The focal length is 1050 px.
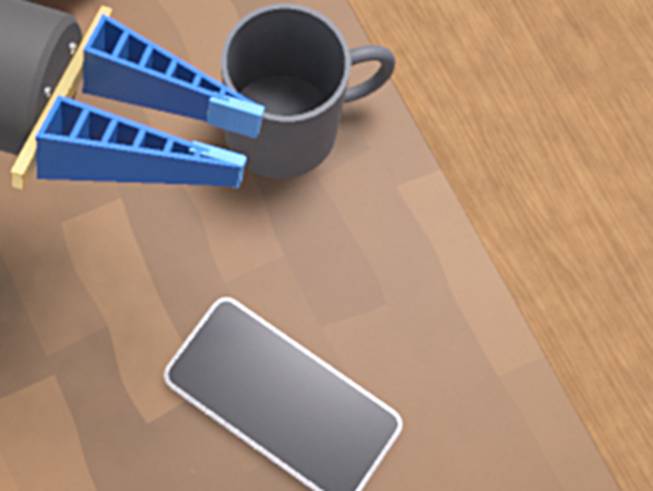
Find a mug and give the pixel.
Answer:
(295,80)

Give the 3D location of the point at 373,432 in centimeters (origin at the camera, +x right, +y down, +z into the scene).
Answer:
(3.0, 11.9, 66.5)

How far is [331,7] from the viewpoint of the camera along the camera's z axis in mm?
766

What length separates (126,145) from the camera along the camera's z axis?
0.517 m

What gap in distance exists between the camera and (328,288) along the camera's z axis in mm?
701

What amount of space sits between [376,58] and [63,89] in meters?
0.224

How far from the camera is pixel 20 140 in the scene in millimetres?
503

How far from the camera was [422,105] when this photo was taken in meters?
1.668

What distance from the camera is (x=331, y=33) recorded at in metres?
0.659

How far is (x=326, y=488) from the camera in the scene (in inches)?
25.67

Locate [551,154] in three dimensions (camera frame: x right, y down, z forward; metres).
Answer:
(0.350, -0.142, 1.659)

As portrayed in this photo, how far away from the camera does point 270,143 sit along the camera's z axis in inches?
26.24
